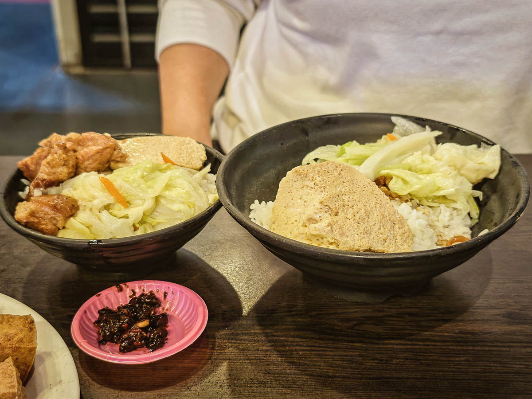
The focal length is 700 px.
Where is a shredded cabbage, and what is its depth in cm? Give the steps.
Position in the image: (420, 166)
Endpoints: (308, 153), (494, 177)
Apparent span = sqrt((494 - 308)^2 + (177 - 153)^2) = 188 px
Real span: about 12.3 cm
Distance = focal length * real span / apparent span = 700 * 12.3 / 188 = 45.8 cm
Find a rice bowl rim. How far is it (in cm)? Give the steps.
Position in the image: (356, 255)
Endpoints: (222, 204), (524, 208)
Apparent span = sqrt((524 - 222)^2 + (208 - 204)^2) = 302 px
Real span: about 15.4 cm
Distance = focal length * real span / apparent span = 700 * 15.4 / 302 = 35.7 cm
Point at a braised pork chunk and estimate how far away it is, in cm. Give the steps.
Position in the image: (45, 212)
Endpoints: (15, 217), (77, 208)
Apparent span = sqrt((77 - 15)^2 + (217 - 208)^2) = 63 px
Real span: about 3.6 cm
Distance = focal length * real span / apparent span = 700 * 3.6 / 63 = 40.0 cm
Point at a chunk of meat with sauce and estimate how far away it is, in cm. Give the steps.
Position in the image: (69, 157)
Endpoints: (22, 171), (119, 144)
Apparent span = sqrt((119 - 22)^2 + (171 - 144)^2) = 101 px
Real span: about 6.4 cm
Distance = focal length * real span / apparent span = 700 * 6.4 / 101 = 44.4 cm
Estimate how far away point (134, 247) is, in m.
0.382
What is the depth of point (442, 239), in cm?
42.0
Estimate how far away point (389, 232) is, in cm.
39.1
